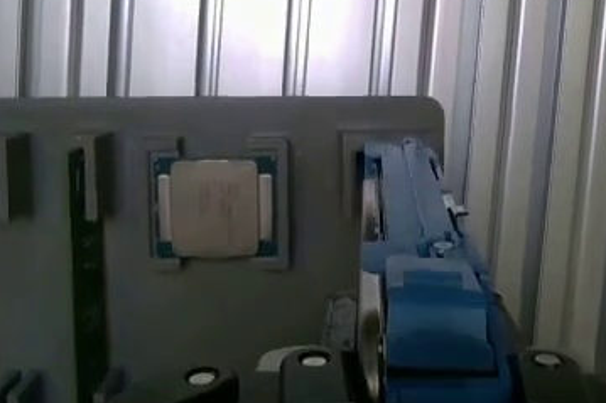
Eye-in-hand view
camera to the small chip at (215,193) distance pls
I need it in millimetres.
The small chip at (215,193) sits about 280 millimetres away.
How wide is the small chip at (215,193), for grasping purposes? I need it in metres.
0.037 metres or so.
